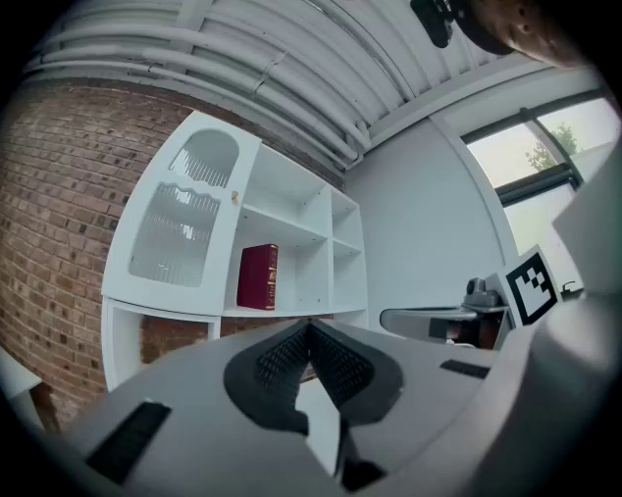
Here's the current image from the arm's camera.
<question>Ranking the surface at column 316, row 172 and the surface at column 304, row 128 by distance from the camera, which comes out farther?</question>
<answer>The surface at column 316, row 172</answer>
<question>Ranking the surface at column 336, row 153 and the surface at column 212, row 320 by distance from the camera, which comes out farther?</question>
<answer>The surface at column 336, row 153</answer>
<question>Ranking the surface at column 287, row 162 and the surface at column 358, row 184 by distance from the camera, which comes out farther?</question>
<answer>The surface at column 358, row 184</answer>
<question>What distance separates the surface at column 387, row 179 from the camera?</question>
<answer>114.8 cm</answer>
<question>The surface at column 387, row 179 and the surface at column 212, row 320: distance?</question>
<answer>146.5 cm</answer>
